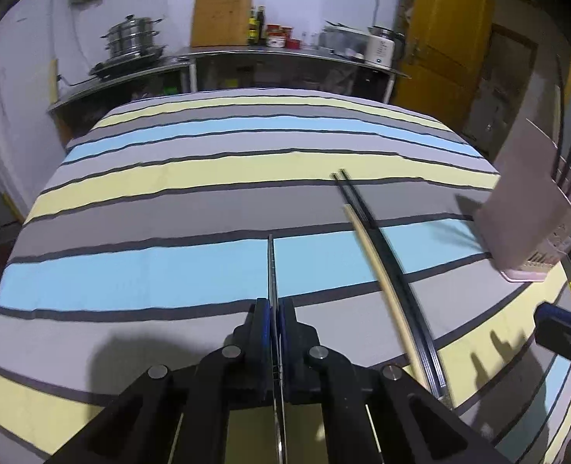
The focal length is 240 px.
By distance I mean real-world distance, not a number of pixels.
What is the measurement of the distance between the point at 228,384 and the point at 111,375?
8.3cm

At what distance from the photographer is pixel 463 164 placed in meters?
0.308

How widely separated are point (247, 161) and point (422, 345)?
20.6 centimetres

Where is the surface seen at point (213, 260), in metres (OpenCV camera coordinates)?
(-0.045, 0.018, 0.142)

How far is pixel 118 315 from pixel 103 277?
32 mm

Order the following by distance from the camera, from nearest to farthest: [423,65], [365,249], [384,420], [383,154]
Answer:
[384,420] < [365,249] < [383,154] < [423,65]

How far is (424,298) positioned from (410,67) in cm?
150.1

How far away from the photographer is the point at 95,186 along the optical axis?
176mm

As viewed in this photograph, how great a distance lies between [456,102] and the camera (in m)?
1.262

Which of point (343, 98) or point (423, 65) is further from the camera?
point (423, 65)

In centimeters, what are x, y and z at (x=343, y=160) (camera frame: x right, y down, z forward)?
(6.0, -7.4, 23.5)

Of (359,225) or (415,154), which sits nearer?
(359,225)

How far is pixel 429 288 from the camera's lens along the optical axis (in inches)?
5.69

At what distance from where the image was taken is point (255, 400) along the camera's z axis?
6.4cm

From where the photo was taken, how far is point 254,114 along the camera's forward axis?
29.8 cm

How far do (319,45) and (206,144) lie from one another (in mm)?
1435

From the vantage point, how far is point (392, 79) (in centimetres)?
100.1

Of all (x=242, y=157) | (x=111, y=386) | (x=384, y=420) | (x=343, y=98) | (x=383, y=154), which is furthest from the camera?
(x=343, y=98)

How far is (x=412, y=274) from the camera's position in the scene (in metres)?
0.151

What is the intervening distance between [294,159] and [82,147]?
297 millimetres

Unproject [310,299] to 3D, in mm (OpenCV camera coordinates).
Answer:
(14, 39, 133)

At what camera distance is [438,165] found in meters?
0.275

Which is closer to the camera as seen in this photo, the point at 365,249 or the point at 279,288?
the point at 279,288
